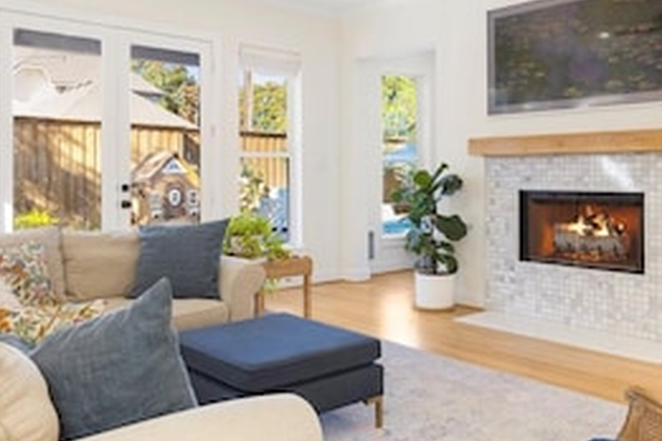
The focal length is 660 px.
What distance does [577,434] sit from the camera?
112 inches

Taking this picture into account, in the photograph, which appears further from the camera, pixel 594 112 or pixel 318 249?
pixel 318 249

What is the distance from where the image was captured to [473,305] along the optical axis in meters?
5.48

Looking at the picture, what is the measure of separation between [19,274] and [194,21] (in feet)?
9.74

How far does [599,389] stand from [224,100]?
3.71 meters

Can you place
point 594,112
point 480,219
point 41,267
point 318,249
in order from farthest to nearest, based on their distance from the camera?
point 318,249 > point 480,219 > point 594,112 > point 41,267

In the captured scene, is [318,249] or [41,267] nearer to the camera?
[41,267]

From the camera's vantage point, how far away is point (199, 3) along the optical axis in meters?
5.45

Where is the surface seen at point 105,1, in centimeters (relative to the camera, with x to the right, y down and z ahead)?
(-170, -167, 493)

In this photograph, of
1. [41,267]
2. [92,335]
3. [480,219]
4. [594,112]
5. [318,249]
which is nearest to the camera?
[92,335]

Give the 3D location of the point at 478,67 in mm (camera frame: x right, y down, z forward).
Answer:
(1193, -1254, 5242)

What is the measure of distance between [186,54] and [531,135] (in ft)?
9.38

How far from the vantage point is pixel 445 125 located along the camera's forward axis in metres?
5.57

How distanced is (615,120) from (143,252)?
3.18 meters

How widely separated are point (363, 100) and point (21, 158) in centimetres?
322

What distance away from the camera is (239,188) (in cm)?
589

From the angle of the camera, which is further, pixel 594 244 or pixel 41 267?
pixel 594 244

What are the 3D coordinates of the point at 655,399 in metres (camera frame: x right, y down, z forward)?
(0.89, 0.48, 1.84)

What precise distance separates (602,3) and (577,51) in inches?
14.1

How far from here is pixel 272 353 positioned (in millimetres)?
2664

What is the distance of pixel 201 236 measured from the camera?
3.60 m

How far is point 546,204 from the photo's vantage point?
4.95 metres

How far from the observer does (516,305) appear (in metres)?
5.10
